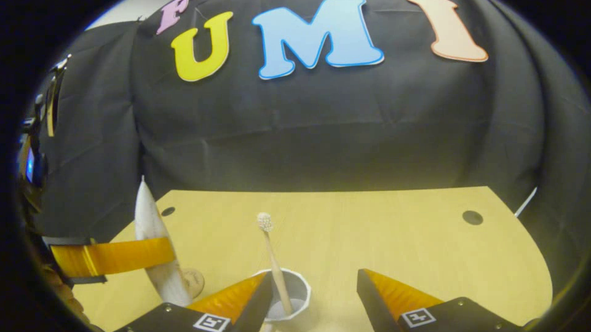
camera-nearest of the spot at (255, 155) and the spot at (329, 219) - the spot at (329, 219)
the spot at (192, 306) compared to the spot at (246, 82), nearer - the spot at (192, 306)
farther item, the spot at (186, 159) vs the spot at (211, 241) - the spot at (186, 159)
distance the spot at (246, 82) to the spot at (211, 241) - 50.4cm
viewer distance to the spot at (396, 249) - 27.9cm
